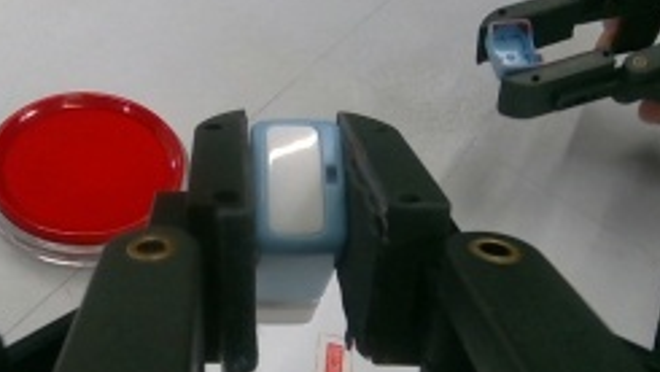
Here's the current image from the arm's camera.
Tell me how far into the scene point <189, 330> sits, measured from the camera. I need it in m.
0.063 m.

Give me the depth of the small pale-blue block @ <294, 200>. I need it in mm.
103 mm.

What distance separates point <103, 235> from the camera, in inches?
7.7 in.

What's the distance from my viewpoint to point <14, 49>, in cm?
26.2 cm.

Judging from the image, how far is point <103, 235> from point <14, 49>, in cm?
12.6 cm.

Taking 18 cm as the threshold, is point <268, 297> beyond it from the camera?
No.

